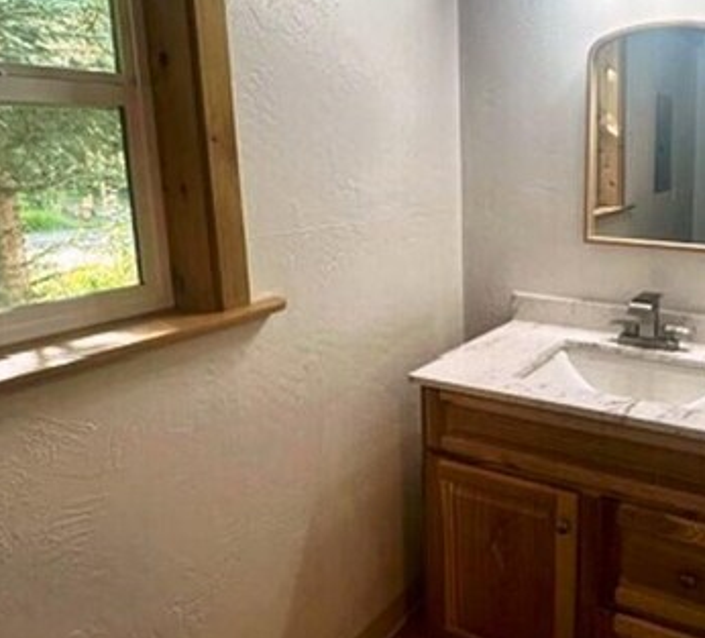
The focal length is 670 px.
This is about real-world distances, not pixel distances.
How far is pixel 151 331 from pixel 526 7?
4.39 feet

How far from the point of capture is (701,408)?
1336mm

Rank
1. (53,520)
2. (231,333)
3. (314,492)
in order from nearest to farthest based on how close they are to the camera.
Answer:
(53,520)
(231,333)
(314,492)

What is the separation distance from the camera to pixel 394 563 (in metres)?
1.98

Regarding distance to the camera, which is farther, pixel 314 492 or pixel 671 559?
pixel 314 492

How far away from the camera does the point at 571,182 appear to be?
5.96 ft

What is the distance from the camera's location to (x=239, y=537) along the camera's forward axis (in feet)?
4.80

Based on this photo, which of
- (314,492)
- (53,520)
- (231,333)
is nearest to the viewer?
(53,520)

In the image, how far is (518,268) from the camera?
6.46 feet

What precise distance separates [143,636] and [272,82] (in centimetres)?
108

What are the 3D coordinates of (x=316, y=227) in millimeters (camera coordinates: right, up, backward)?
(-76, 212, -1517)

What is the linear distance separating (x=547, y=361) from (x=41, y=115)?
48.8 inches

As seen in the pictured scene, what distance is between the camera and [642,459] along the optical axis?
1.35 metres

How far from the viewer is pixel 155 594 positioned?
1315 millimetres

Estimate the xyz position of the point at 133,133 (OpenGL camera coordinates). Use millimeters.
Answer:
(-398, 344, -1238)

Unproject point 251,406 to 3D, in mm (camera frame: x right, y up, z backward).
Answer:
(-205, -177, -1442)

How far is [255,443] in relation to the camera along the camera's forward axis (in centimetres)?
147

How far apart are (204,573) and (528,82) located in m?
1.47

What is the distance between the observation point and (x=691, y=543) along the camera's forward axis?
4.38 feet

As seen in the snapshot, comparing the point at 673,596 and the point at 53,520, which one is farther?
the point at 673,596

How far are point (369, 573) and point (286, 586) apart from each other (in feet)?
1.15

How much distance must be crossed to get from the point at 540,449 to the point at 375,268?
599 millimetres

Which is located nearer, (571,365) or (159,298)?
(159,298)
